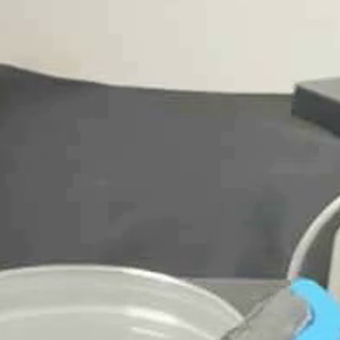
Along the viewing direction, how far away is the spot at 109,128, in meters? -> Approximately 0.881 m.
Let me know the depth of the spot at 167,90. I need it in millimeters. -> Approximately 1091 mm.
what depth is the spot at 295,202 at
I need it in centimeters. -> 67.7 cm.
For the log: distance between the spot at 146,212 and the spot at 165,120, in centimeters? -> About 28.7 cm, straight-line.
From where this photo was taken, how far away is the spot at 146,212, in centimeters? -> 65.6 cm.
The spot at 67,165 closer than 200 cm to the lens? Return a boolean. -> true
